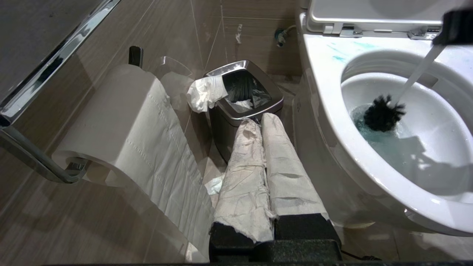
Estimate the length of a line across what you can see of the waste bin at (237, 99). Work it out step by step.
Actual span ~ 22.4 cm
Opposite edges: (210, 123), (266, 74)
Apparent span = sqrt((266 - 210)**2 + (123 - 74)**2) = 74 px
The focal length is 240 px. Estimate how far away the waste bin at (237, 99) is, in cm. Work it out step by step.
Distance from the camera = focal length * actual span / apparent span = 240 * 22.4 / 74 = 72.6 cm
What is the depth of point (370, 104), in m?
0.676
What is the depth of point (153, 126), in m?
0.245
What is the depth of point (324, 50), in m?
0.589
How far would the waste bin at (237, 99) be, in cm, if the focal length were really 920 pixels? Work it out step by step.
Distance from the camera = focal length * actual span / apparent span = 920 * 22.4 / 74 = 278.5 cm
